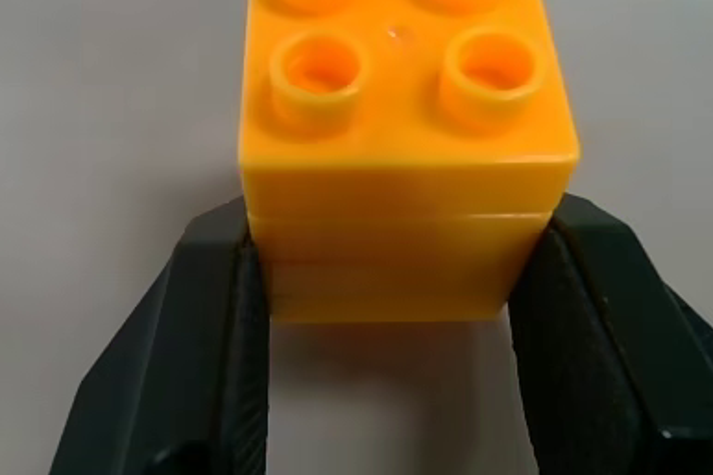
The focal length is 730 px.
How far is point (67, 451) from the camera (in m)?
0.061
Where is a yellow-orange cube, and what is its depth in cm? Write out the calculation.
Location: (405, 126)
Edge pixels: (240, 124), (572, 116)
Apparent span = sqrt((572 - 240)^2 + (124 - 116)^2) = 332 px
True span: about 3.4 cm
Depth = focal length * true span / apparent span = 730 * 3.4 / 332 = 7.5 cm
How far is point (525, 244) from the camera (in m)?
0.081
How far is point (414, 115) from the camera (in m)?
0.074
